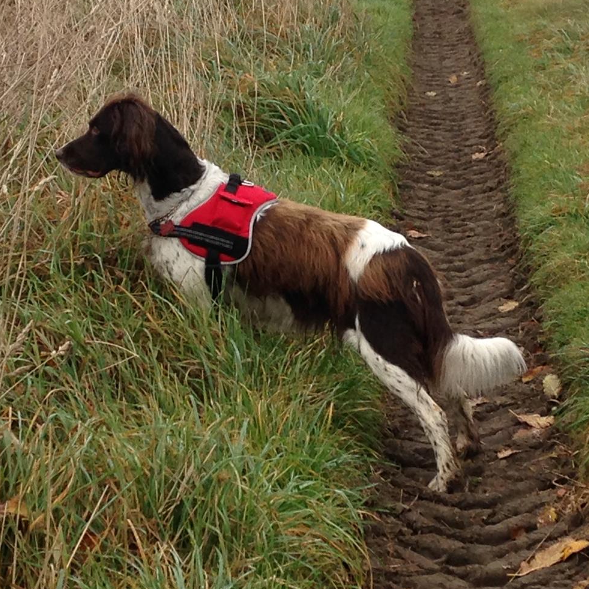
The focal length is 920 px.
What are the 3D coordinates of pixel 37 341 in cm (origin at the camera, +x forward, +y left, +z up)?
(374, 104, -19)

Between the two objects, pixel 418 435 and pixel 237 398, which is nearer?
pixel 237 398

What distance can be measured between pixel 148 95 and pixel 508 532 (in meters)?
3.05

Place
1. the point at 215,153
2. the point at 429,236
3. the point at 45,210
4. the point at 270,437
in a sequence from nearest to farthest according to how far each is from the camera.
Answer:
the point at 270,437 → the point at 45,210 → the point at 215,153 → the point at 429,236

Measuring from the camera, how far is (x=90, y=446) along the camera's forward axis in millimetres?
3097

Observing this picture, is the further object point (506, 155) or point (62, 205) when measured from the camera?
point (506, 155)

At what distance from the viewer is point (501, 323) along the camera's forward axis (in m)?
5.23

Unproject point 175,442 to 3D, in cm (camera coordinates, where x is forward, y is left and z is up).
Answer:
(319, 41, -51)

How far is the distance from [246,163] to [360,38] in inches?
145

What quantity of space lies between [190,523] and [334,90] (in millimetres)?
5127

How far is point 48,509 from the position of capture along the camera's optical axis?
2.70m

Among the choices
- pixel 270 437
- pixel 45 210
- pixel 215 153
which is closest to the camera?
pixel 270 437

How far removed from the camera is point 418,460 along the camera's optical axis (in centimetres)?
421

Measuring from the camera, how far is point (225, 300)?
4.24 metres

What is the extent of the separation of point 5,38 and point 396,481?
2710 mm

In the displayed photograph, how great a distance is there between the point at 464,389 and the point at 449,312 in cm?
139

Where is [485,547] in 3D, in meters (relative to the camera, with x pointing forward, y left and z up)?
(3.57, -0.73, -0.97)

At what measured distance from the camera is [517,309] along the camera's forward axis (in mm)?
5374

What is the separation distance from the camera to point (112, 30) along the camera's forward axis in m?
4.57

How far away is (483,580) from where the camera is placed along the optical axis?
3392 mm

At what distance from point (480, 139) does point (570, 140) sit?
1.38m

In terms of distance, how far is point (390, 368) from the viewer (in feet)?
12.9
